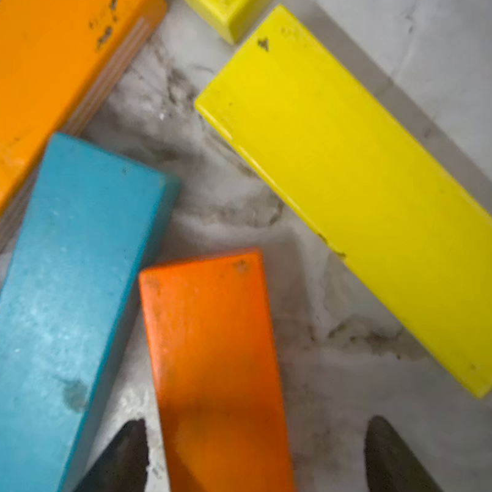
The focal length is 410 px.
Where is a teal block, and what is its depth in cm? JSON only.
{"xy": [59, 328], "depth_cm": 9.5}
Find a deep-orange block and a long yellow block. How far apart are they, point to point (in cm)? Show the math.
Deep-orange block: pixel (219, 384), depth ≈ 9.2 cm
Long yellow block: pixel (376, 200), depth ≈ 9.1 cm
Offset across the image ≈ 5.2 cm
Depth offset = 9.2 − 9.1 = 0.1 cm
Straight-line distance = √(offset across the image² + depth offset²) = √(5.2² + 0.1²) = 5.2 cm
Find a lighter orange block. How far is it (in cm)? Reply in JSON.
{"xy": [9, 99], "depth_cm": 9.5}
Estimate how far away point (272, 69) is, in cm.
9.2
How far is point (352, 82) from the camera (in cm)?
9.1
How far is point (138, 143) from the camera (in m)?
0.108
